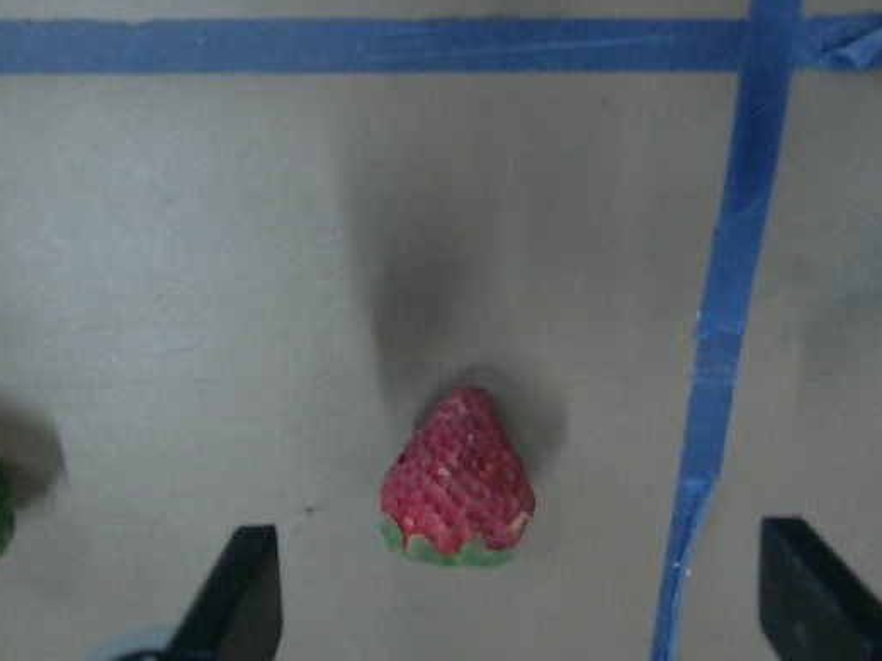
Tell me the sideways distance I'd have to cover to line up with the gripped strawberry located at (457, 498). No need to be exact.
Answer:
left by 1 centimeter
